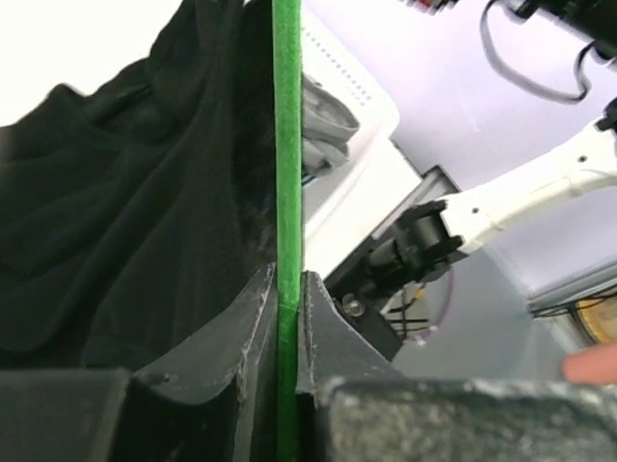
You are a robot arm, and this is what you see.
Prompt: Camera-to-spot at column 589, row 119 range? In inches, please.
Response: 30.2

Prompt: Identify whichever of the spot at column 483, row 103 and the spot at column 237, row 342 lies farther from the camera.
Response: spot at column 483, row 103

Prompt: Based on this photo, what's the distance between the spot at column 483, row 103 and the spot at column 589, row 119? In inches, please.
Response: 6.2

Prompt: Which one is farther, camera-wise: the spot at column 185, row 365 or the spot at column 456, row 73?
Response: spot at column 456, row 73

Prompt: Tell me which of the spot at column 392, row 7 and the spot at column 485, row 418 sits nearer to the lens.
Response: spot at column 485, row 418

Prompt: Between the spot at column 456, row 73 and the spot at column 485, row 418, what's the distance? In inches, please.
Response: 34.5

